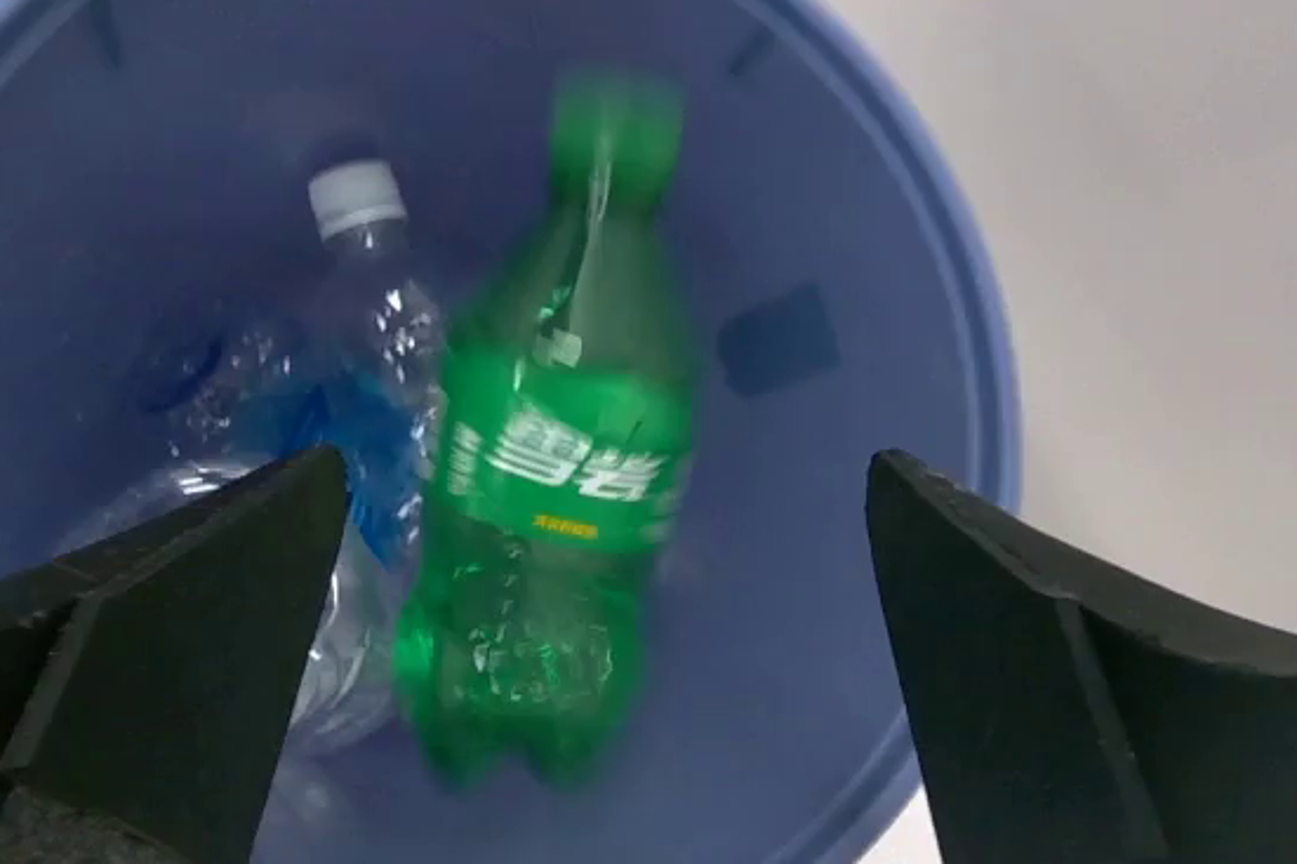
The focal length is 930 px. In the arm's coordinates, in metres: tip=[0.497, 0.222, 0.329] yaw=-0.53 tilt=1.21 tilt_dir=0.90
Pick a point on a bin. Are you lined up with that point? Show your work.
Bin: pixel (102, 149)
Where the gripper would land if it went straight down: (482, 535)
Offset right in the picture: about -0.098 m
Offset up in the picture: about 0.080 m
Picture right, in the arm's axes = (cos(yaw), sin(yaw)) = (cos(-0.53), sin(-0.53)) = (0.863, -0.506)
Picture up, in the arm's axes = (-sin(yaw), cos(yaw)) = (0.506, 0.863)
Move = offset right * picture right + offset up * picture up = -0.098 * (0.863, -0.506) + 0.080 * (0.506, 0.863) = (-0.044, 0.119) m
Goal = tip + move = (0.497, 0.222) + (-0.044, 0.119) = (0.453, 0.341) m
Length of the move = sqrt((-0.044)^2 + 0.119^2) = 0.127 m
Lined up (within 0.02 m)? 0.127 >= 0.02, so no
